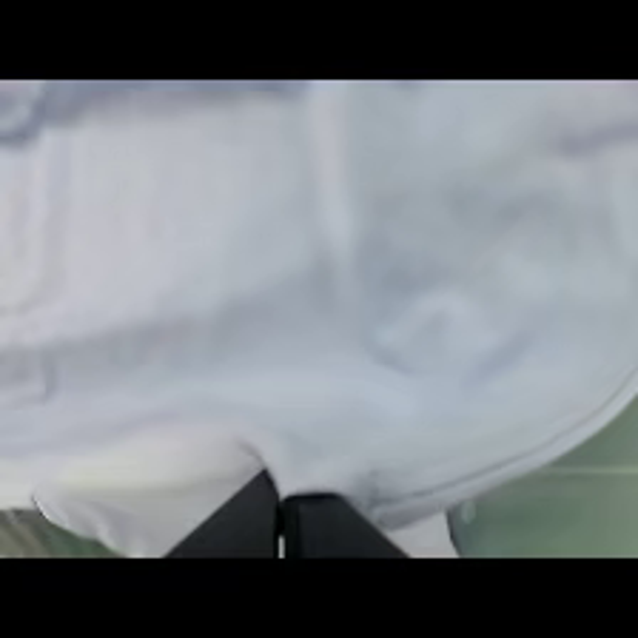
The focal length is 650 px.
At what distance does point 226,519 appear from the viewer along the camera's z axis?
14.9 cm

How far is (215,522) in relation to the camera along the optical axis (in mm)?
148

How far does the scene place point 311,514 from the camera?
15.4cm

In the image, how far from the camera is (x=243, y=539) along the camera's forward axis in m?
0.14

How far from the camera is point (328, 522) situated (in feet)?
0.49
